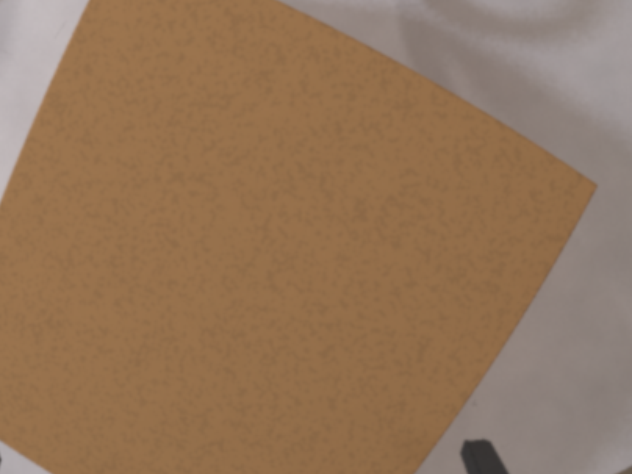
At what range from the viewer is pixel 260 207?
0.568 ft

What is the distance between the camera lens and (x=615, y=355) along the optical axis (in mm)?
250

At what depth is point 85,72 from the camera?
16.8cm

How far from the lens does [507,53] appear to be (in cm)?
23.2

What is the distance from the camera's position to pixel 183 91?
169 millimetres

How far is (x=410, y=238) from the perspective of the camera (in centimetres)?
17.3

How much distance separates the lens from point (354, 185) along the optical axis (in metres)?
0.17
